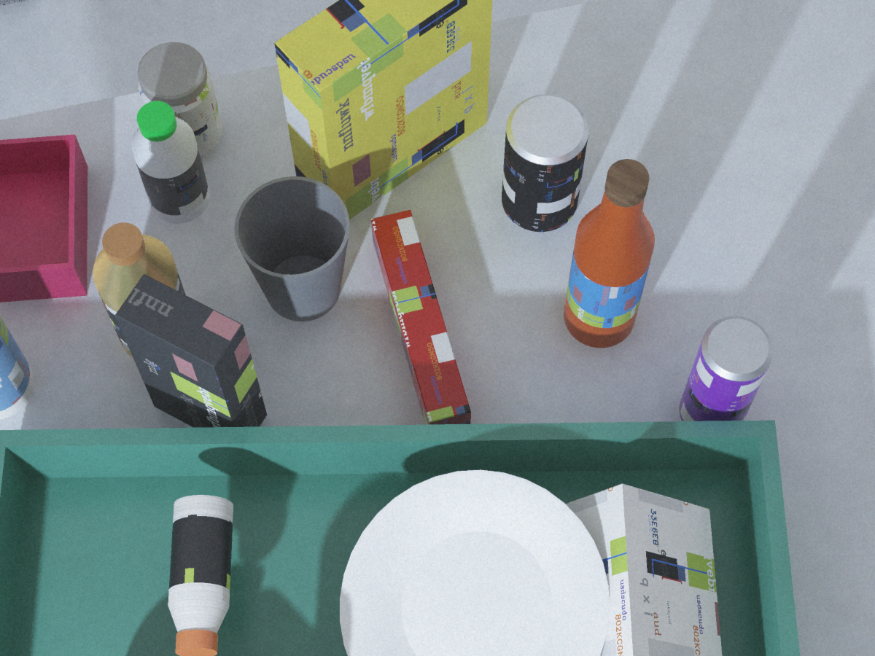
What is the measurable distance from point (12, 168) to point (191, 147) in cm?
18.9

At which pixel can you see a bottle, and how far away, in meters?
[200,571], 1.166 meters

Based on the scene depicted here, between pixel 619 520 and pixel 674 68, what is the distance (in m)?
0.481

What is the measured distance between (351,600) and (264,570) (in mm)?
104

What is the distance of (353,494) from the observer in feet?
4.217

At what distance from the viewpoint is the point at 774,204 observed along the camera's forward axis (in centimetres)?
139.7

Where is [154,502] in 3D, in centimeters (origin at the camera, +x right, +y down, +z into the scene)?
(-22.5, 13.9, 128.3)

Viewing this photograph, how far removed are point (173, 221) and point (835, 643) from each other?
2.120ft

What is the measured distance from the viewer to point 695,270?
1.371m

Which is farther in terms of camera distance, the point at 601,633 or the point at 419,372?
the point at 419,372

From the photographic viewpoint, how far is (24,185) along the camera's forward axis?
1.404 meters

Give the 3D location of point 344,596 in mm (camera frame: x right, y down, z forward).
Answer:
(-68, 197, 1185)

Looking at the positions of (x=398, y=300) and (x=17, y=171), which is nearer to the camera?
(x=398, y=300)

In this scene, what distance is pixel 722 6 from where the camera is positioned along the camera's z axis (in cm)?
148.4

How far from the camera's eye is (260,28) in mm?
2458

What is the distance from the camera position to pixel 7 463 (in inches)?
48.51

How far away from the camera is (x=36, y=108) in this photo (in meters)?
2.400

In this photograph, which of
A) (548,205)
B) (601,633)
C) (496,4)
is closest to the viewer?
(601,633)
